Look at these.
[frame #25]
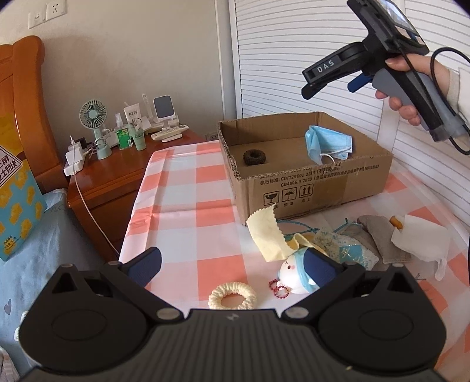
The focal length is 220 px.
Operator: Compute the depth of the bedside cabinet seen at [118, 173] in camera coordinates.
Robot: approx. 570 mm
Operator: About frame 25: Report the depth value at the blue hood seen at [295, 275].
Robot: approx. 191 mm
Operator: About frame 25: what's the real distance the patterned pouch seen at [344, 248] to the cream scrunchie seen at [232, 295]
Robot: approx. 129 mm
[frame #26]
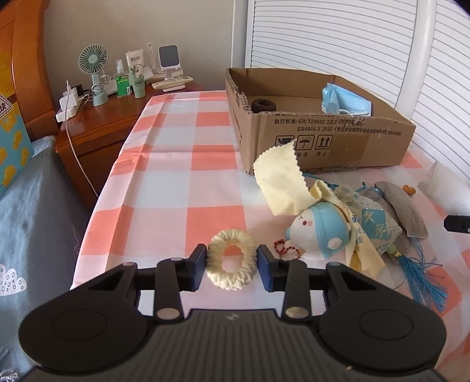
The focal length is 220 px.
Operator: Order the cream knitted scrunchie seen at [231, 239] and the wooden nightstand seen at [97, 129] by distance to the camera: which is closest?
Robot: the cream knitted scrunchie
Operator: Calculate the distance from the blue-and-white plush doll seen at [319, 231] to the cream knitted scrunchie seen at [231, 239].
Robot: approx. 65 mm
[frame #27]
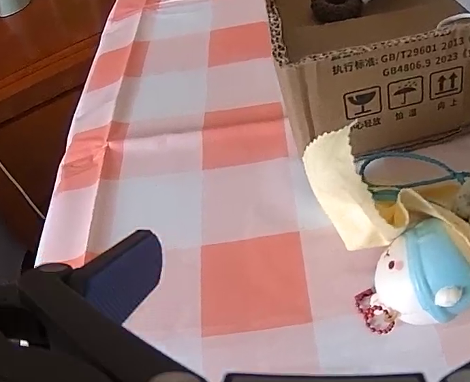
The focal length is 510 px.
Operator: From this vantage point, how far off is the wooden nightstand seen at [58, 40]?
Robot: approx. 611 mm
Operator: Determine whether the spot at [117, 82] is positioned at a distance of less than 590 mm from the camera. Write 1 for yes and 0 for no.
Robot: 1
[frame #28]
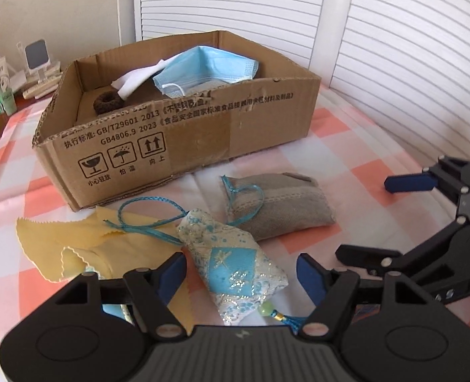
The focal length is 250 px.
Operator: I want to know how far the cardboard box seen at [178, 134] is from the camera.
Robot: approx. 187 mm
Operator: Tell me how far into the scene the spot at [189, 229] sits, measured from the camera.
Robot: approx. 154 mm
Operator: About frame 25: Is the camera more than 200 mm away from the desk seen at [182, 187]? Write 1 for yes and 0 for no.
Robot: 1
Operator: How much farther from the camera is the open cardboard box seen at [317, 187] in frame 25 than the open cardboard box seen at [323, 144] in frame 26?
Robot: 48 mm
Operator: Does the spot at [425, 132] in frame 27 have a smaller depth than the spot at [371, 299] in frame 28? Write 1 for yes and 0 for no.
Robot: 0
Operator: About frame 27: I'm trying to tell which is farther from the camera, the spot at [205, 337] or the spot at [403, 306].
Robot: the spot at [205, 337]
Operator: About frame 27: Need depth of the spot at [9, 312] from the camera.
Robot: approx. 93 mm
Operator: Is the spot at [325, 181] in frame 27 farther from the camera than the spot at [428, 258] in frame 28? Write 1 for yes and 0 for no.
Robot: 1
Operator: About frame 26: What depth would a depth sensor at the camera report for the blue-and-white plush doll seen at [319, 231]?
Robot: approx. 150 mm
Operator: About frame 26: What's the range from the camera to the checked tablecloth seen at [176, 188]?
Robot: approx. 232 mm
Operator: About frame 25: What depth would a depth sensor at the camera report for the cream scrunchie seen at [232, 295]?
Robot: approx. 215 mm
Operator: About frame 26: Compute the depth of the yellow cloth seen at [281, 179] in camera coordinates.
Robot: approx. 166 mm
